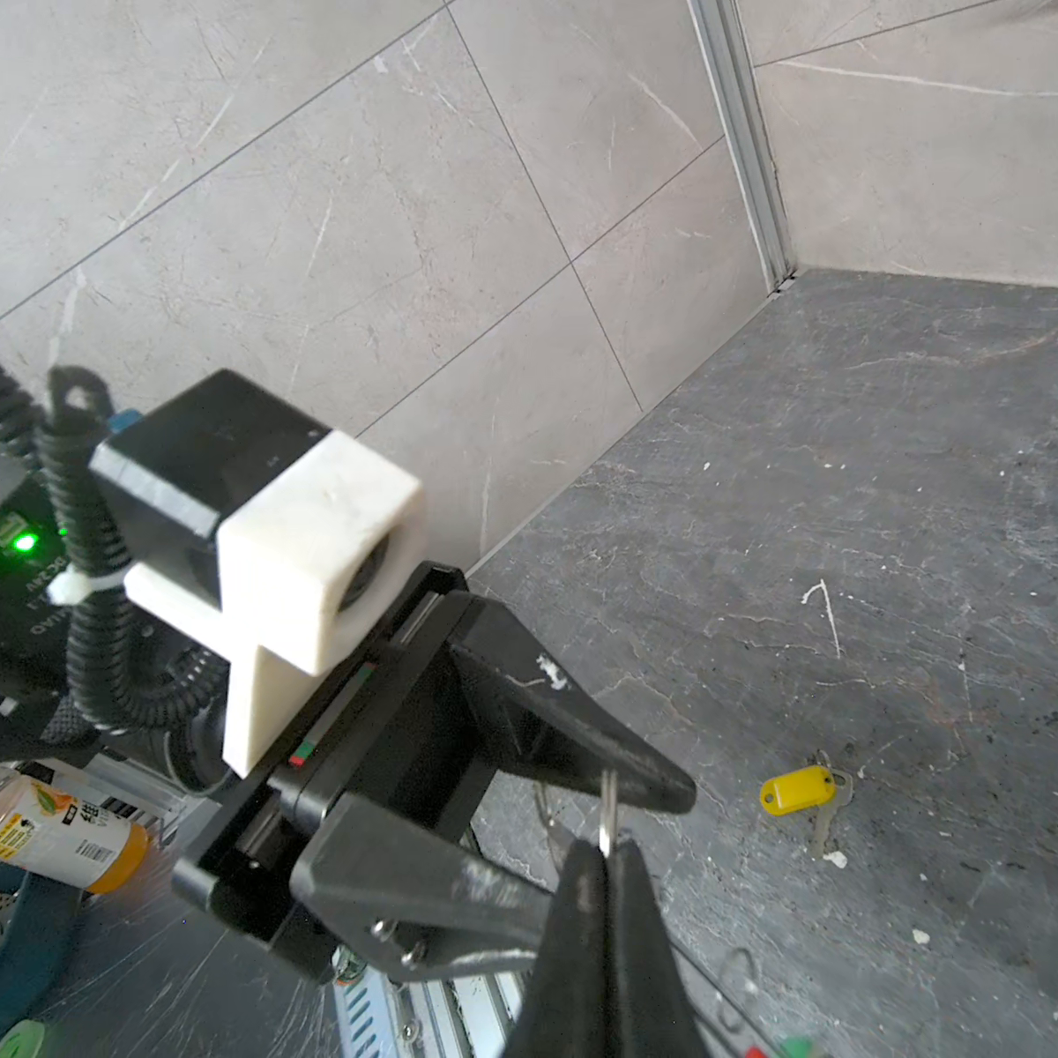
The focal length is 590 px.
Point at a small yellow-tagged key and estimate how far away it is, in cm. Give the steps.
Position in the image: (796, 791)
Opposite edges: (761, 802), (834, 779)
Span in pixels = √((834 - 761)² + (802 - 779)²) = 77 px
Physical span ≈ 4.9 cm
Distance from the camera = focal length · physical span / span in pixels = 590 · 4.9 / 77 = 37.5 cm
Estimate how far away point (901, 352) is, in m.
0.612
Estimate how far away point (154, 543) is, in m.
0.097
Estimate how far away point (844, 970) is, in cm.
31.6
